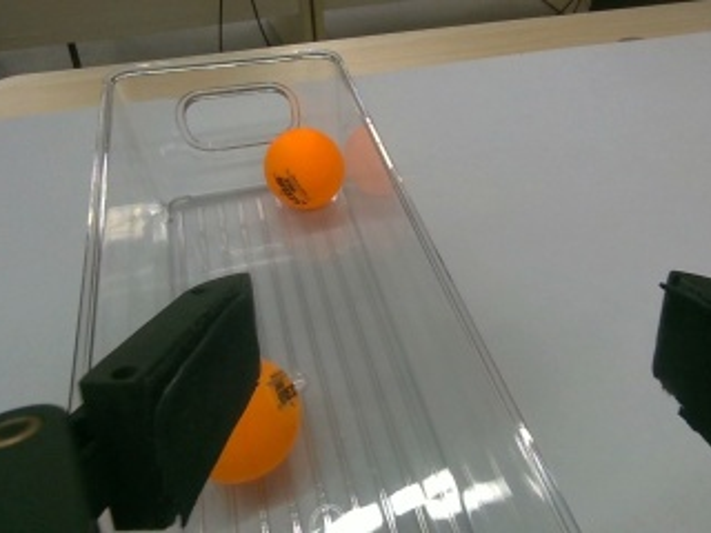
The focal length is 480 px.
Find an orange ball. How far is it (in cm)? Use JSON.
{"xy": [303, 156], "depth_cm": 23.0}
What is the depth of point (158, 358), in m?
0.065
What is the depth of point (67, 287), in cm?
22.3
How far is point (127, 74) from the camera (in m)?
0.204
